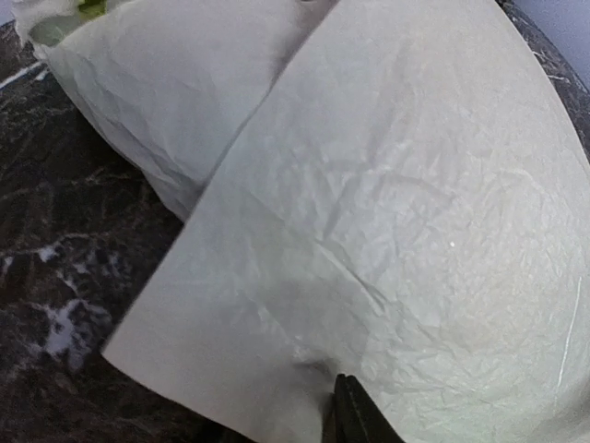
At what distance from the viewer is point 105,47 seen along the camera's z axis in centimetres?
8.6

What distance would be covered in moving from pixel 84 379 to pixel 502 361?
0.176 m

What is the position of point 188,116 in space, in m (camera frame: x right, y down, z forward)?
(-0.030, -0.033, 0.091)

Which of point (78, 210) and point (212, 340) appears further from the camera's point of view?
point (78, 210)

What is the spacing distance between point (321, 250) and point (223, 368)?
0.159 feet

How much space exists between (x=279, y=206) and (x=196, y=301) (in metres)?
0.039

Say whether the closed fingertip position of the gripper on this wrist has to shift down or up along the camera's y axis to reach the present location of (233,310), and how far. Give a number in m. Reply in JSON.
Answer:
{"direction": "up", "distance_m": 0.027}

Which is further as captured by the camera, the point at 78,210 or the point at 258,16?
the point at 78,210

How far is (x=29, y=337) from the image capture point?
9.3 centimetres

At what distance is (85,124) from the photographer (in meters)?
0.129

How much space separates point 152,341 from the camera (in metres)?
0.090

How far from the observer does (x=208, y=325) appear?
9.3 centimetres

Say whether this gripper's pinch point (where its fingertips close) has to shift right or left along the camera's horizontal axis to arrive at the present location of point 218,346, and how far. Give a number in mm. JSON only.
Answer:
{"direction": "left", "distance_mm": 24}

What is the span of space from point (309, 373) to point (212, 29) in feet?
0.389

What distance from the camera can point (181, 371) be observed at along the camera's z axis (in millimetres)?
89

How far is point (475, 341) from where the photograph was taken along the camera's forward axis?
0.109 metres

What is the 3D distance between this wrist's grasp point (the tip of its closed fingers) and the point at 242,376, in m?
0.018

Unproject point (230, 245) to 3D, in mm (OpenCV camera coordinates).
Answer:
(-18, 7, 98)

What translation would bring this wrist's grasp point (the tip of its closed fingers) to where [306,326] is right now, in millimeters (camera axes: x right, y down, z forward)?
(4, -21, 6)

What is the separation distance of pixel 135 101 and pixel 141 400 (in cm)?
10.6

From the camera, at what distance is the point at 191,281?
3.72 inches

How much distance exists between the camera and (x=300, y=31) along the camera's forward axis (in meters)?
0.098

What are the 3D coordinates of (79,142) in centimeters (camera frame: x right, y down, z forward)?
(-9.9, -3.8, 12.6)

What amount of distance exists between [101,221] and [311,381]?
103 mm
